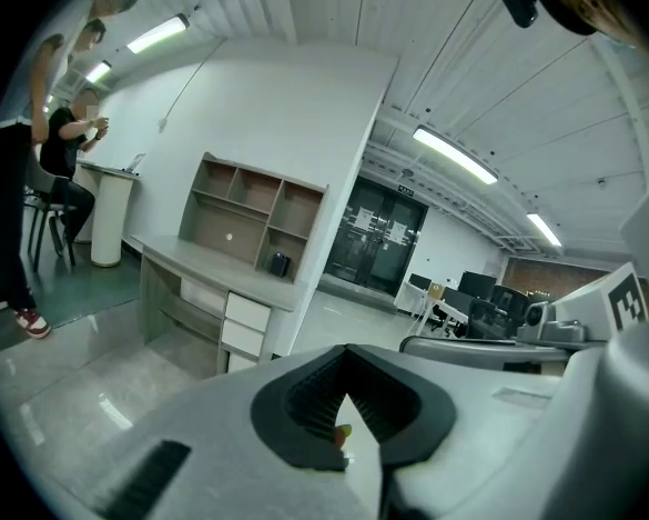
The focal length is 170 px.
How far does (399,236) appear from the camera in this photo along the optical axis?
3523 millimetres

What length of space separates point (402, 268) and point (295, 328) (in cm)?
316.6

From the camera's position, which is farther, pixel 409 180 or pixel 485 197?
pixel 409 180

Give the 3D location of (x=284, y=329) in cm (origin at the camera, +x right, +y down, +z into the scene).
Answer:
(-27.9, 47.4, 109.2)

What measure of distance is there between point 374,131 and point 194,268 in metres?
2.86

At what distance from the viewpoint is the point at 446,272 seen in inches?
134.49

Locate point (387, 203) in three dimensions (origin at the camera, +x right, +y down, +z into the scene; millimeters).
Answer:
(1396, -1265, 3493)

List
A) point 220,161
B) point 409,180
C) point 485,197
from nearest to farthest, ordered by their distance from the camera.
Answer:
1. point 220,161
2. point 485,197
3. point 409,180

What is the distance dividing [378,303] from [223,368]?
3.17 metres

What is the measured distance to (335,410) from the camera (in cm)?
8.8

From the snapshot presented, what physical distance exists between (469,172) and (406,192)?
3.803 feet

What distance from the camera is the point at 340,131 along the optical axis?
3.207 feet

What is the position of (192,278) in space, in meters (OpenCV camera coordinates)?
(-0.589, 0.077, 0.649)

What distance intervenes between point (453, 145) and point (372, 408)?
2157 mm

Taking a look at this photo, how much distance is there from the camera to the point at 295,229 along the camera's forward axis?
3.387 feet

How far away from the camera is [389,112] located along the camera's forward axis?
5.271ft

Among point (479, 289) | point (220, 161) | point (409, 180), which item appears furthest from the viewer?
point (409, 180)

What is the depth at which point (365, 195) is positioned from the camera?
11.511 feet

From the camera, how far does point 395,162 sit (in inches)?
96.75

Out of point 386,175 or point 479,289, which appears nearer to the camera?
point 479,289

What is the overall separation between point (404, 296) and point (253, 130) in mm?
3810

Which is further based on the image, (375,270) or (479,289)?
(375,270)

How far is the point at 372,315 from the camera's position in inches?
115.86
